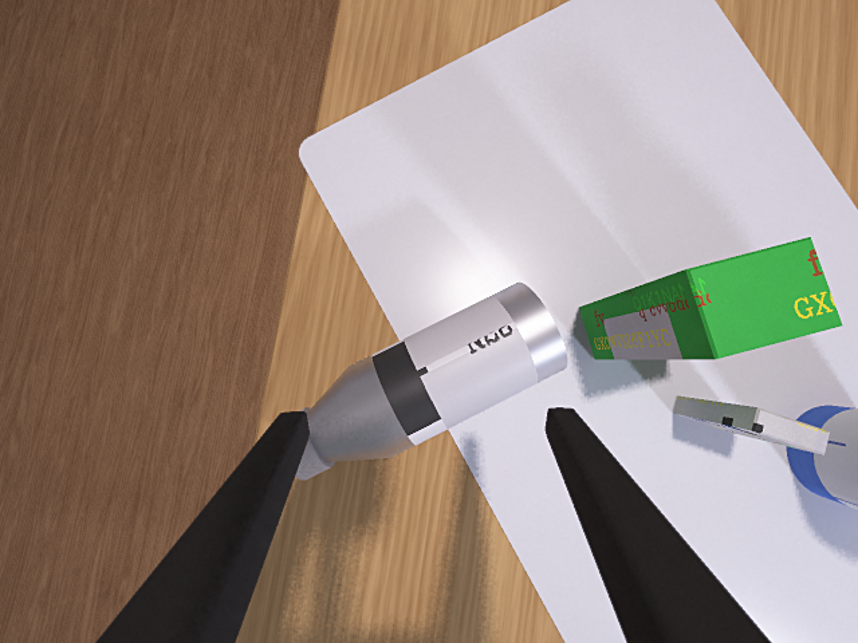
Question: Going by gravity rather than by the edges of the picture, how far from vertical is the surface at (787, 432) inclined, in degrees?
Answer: 89 deg.

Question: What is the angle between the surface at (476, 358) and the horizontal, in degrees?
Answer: 2 deg.

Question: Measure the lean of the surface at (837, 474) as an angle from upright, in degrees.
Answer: 0 deg.

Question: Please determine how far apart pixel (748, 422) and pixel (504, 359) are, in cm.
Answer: 10.0 cm.

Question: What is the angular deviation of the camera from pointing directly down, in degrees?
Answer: 5 deg.

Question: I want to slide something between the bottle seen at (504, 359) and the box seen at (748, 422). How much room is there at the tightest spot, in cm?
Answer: 6.9 cm.

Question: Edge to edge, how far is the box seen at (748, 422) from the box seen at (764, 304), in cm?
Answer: 2.9 cm.

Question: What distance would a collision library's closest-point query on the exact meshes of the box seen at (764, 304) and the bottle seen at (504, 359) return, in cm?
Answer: 2.5 cm.

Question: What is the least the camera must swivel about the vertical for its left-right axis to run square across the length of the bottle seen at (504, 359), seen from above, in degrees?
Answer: 66 deg.

